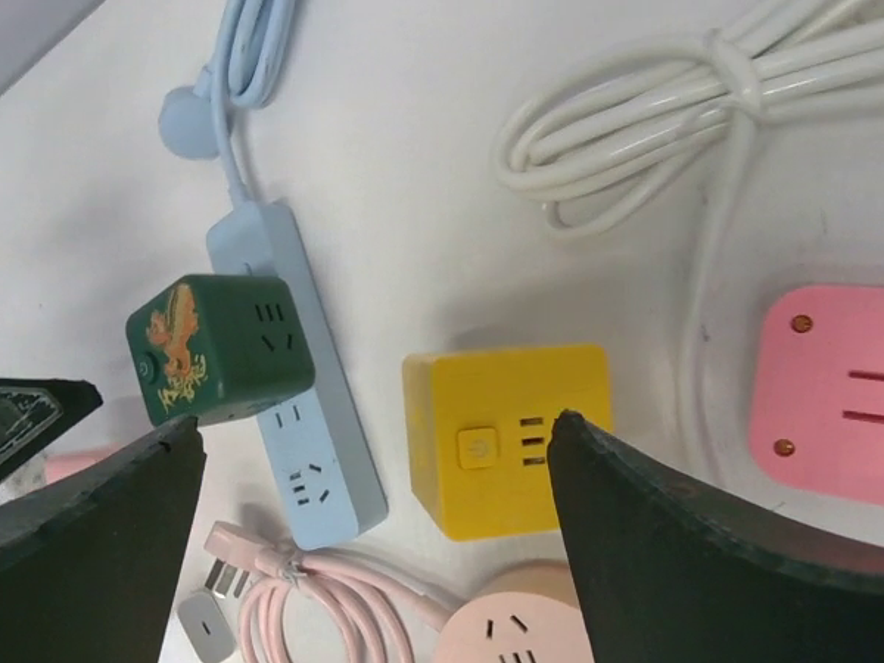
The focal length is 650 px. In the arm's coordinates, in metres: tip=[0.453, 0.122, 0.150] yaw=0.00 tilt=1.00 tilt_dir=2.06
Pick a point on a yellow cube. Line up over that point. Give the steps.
Yellow cube: pixel (486, 398)
Going straight down, the gripper lands at: (506, 391)
Gap right in the image ≈ -0.006 m
Gap up in the image ≈ -0.003 m
Image right, in the arm's axes = (cos(yaw), sin(yaw)) = (cos(0.00), sin(0.00)) = (1.000, 0.000)
Image up, in the arm's axes = (-sin(yaw), cos(yaw)) = (0.000, 1.000)
Move = gap right · image right + gap up · image up = -0.006 · (1.000, 0.000) + (-0.003) · (0.000, 1.000) = (-0.006, -0.003) m
Target = tip + move = (0.453, 0.122) + (-0.006, -0.003) = (0.447, 0.119) m
Length of the move = √((-0.006)² + (-0.003)²) = 0.007 m
Lined up before the move (within 0.02 m)? 0.007 < 0.02, so yes
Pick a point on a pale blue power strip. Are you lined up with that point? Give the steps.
Pale blue power strip: pixel (330, 488)
Going straight down, the gripper lands at: (506, 391)
Gap right in the image ≈ -0.106 m
Gap up in the image ≈ -0.057 m
Image right, in the arm's axes = (cos(yaw), sin(yaw)) = (cos(0.00), sin(0.00)) = (1.000, 0.000)
Image up, in the arm's axes = (-sin(yaw), cos(yaw)) = (0.000, 1.000)
Move = gap right · image right + gap up · image up = -0.106 · (1.000, 0.000) + (-0.057) · (0.000, 1.000) = (-0.106, -0.057) m
Target = tip + move = (0.453, 0.122) + (-0.106, -0.057) = (0.347, 0.065) m
Length of the move = √((-0.106)² + (-0.057)²) = 0.120 m
Lined up (within 0.02 m)? 0.120 ≥ 0.02, so no
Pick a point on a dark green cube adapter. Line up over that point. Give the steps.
Dark green cube adapter: pixel (217, 341)
Going straight down, the gripper lands at: (506, 391)
Gap right in the image ≈ -0.116 m
Gap up in the image ≈ 0.014 m
Image right, in the arm's axes = (cos(yaw), sin(yaw)) = (cos(0.00), sin(0.00)) = (1.000, 0.000)
Image up, in the arm's axes = (-sin(yaw), cos(yaw)) = (0.000, 1.000)
Move = gap right · image right + gap up · image up = -0.116 · (1.000, 0.000) + 0.014 · (0.000, 1.000) = (-0.116, 0.014) m
Target = tip + move = (0.453, 0.122) + (-0.116, 0.014) = (0.337, 0.136) m
Length of the move = √((-0.116)² + 0.014²) = 0.117 m
Lined up before the move (within 0.02 m)? 0.117 ≥ 0.02, so no
